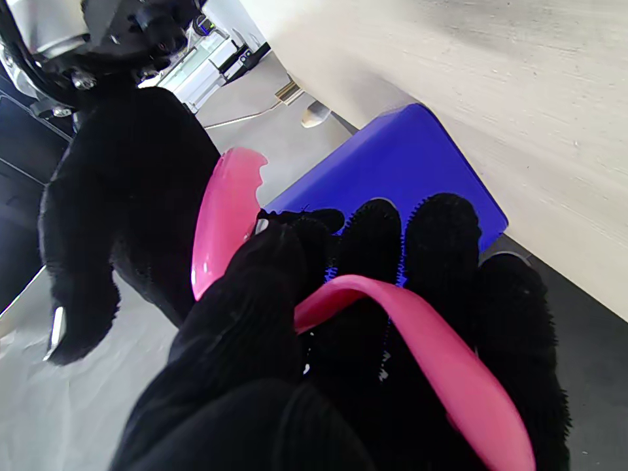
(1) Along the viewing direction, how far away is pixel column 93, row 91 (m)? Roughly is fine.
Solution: The camera sees pixel column 93, row 91 at a depth of 0.18 metres.
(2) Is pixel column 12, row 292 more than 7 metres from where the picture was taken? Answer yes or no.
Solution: No.
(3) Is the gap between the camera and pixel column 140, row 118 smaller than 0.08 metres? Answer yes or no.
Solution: No.
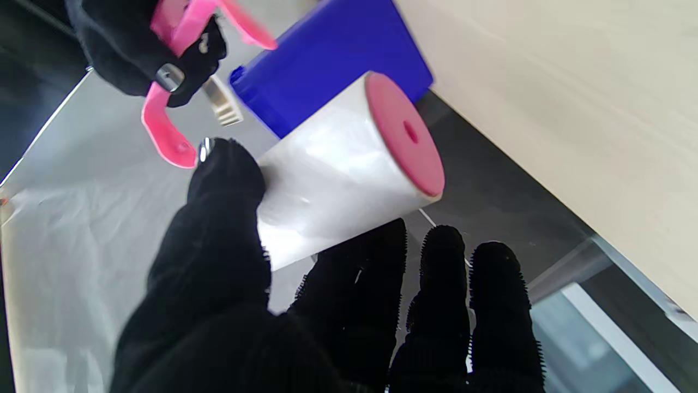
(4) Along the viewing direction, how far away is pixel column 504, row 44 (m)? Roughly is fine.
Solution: The camera sees pixel column 504, row 44 at a depth of 0.28 metres.
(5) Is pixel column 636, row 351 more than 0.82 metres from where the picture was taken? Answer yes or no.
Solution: No.
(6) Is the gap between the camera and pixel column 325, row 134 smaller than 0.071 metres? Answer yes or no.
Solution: No.
